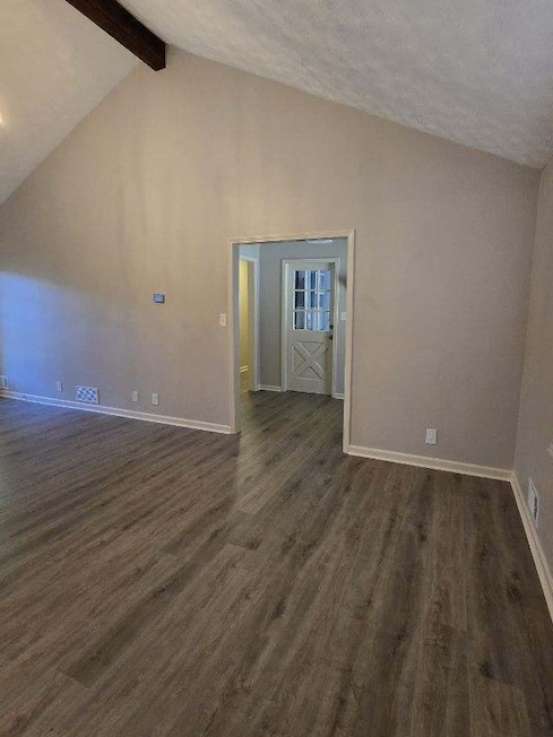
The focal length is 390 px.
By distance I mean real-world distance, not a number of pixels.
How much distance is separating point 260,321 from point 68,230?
9.07ft

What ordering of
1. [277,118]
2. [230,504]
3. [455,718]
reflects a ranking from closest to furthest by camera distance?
1. [455,718]
2. [230,504]
3. [277,118]

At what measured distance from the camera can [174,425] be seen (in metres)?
4.46

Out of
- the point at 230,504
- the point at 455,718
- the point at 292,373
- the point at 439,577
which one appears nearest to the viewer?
the point at 455,718

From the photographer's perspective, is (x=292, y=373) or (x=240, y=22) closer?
(x=240, y=22)

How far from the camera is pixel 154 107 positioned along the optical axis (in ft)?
12.8

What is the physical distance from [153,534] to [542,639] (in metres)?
2.07

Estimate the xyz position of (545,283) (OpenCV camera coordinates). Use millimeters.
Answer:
(1732, -553, 2376)

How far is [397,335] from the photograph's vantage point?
326 centimetres

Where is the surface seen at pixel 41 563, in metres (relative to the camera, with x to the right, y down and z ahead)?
(-1.27, 1.05, 2.22)

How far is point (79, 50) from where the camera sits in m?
3.61

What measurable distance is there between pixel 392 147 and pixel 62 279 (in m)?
4.07

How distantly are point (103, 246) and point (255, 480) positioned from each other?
10.6 ft

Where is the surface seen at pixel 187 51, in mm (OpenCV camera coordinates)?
(-838, -3025, 3607)

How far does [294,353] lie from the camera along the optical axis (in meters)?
5.90

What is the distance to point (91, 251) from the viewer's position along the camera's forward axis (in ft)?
15.1

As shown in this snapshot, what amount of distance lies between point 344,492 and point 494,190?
2.54m

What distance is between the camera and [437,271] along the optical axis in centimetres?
305

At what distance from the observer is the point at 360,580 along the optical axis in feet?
6.65

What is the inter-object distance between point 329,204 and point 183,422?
2.77 metres

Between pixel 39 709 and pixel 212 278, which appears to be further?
pixel 212 278

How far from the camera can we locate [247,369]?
6762mm

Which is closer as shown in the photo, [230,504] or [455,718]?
[455,718]
